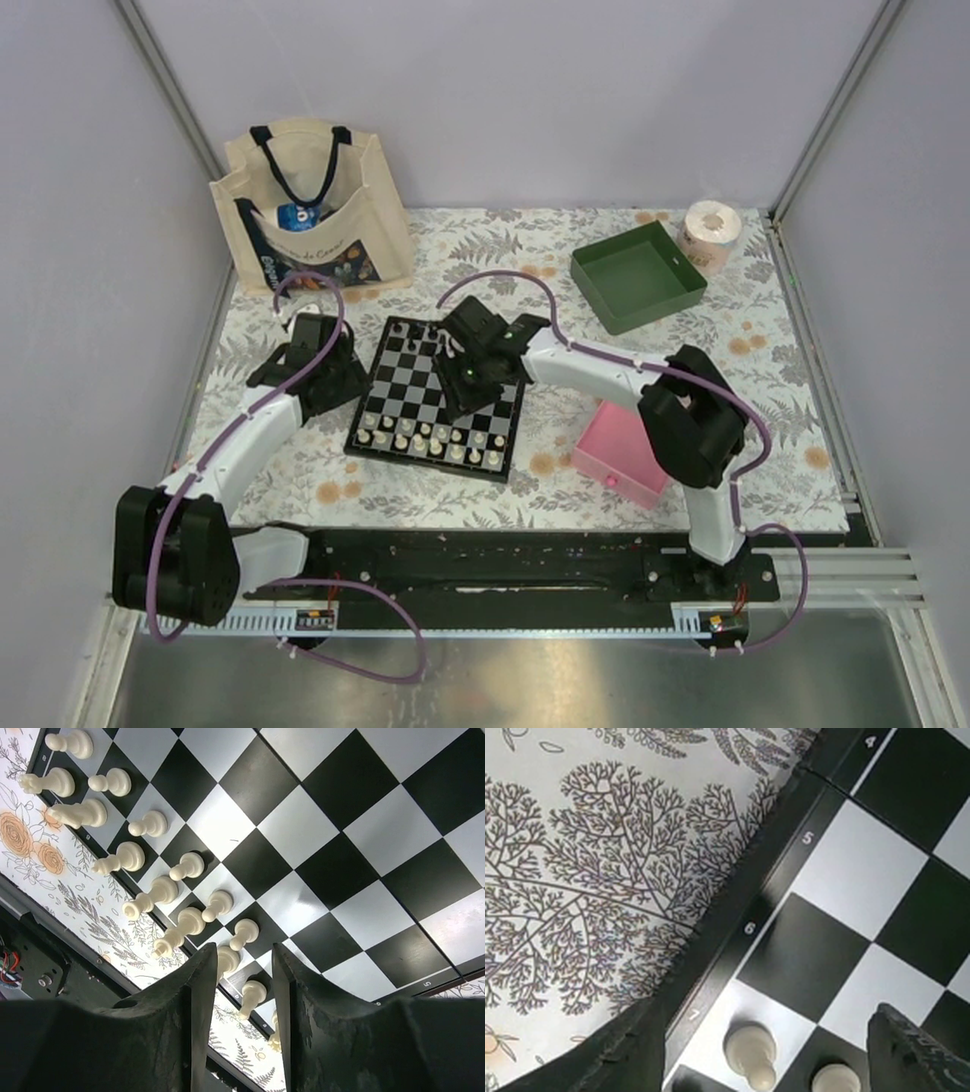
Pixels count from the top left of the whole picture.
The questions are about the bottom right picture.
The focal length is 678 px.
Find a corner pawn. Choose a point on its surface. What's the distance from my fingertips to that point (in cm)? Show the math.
Where the fingertips would meet: pixel (762, 1017), depth ≈ 14.9 cm
Corner pawn: pixel (751, 1053), depth ≈ 20.3 cm
Ahead = object depth − fingertip depth = 20.3 − 14.9 = 5.4 cm
Right of the fingertips ≈ -0.4 cm
Down from the fingertips ≈ 1.8 cm
Straight-line distance = √(ahead² + right² + down²) = √(5.4² + (-0.4)² + 1.8²) = 5.7 cm
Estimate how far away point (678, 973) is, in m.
0.205
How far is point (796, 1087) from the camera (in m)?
0.220
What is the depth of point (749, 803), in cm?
20.9
